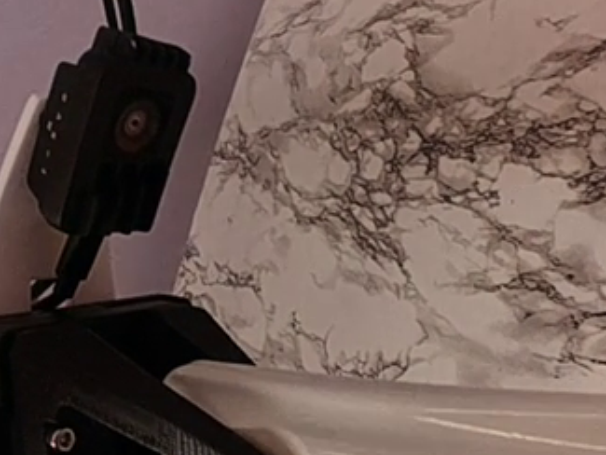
Along the camera's viewing axis, point x=595, y=86 is 14.6 inches out.
The depth gap between point x=455, y=112 and the farther point x=299, y=66 is 7.5 inches.
Point x=457, y=427 has a depth from the camera of 4.5 inches.
Seen from the camera, point x=224, y=23 lies at a depth of 32.3 inches.
